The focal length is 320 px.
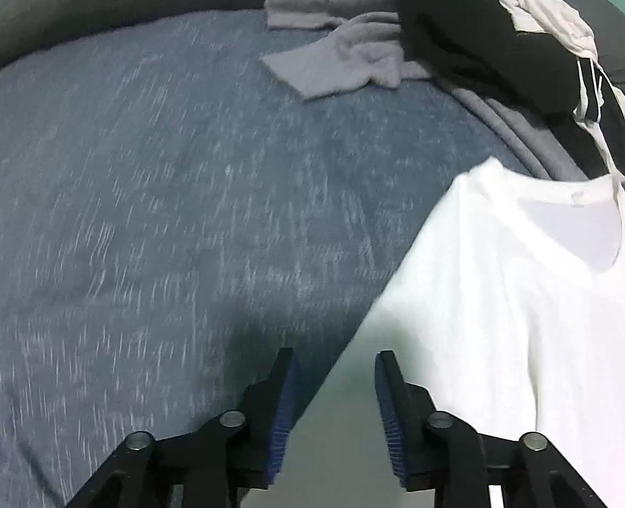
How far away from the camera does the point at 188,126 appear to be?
0.204 meters

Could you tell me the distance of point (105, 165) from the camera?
181 mm

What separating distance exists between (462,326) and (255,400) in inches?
4.18

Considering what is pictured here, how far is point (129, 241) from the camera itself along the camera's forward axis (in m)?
0.157

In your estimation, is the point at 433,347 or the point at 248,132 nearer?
the point at 433,347

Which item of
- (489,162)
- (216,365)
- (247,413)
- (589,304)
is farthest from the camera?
(489,162)

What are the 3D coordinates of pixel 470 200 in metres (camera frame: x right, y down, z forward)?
(0.099, -0.035, 0.184)

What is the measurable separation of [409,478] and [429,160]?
0.683 ft

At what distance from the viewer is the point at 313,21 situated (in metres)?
0.311

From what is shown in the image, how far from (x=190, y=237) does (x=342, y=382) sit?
0.347 feet

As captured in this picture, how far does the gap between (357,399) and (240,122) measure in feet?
0.624

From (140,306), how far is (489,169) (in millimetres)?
237

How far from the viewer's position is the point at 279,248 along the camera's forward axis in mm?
164

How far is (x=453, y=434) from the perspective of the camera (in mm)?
67

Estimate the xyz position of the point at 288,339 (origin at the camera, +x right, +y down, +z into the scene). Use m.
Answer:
(-0.011, 0.039, 0.142)

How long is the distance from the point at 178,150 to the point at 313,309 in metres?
0.138

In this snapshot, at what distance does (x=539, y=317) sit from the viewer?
14.5 centimetres

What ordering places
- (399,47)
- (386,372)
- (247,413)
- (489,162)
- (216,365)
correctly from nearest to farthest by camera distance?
(247,413) < (386,372) < (216,365) < (489,162) < (399,47)

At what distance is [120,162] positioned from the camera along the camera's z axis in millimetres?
184

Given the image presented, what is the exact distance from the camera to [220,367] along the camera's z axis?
0.433 ft

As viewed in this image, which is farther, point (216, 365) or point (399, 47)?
point (399, 47)

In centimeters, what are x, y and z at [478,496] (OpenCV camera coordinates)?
(3.4, 5.0, 4.6)

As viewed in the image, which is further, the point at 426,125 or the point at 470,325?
the point at 426,125
